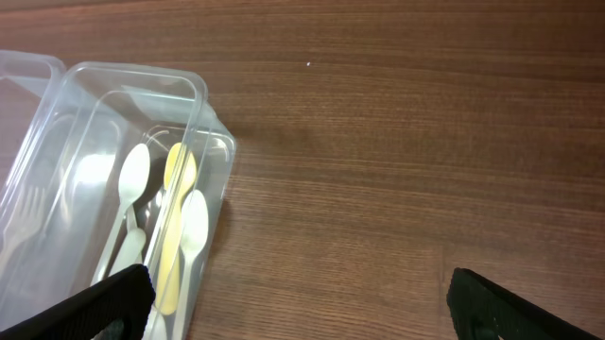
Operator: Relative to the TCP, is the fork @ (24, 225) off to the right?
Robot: No.
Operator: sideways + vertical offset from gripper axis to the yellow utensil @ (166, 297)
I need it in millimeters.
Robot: Left by 118 millimeters / down by 145 millimeters.
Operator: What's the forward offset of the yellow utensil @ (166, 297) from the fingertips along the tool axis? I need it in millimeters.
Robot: About 125 millimeters.
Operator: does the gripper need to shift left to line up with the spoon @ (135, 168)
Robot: Yes.
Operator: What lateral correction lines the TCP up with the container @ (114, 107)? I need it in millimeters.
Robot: Left by 180 millimeters.
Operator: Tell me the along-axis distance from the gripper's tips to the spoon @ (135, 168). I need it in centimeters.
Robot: About 20.4 centimeters.
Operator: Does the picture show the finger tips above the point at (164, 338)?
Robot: Yes.
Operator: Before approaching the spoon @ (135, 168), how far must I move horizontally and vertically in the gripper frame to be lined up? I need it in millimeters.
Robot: Left by 165 millimeters / down by 55 millimeters.
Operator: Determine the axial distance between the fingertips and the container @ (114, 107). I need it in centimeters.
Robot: About 22.0 centimeters.
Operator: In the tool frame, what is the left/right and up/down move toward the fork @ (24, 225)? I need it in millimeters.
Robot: Left by 227 millimeters / down by 75 millimeters.
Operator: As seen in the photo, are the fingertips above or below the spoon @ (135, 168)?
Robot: Below.
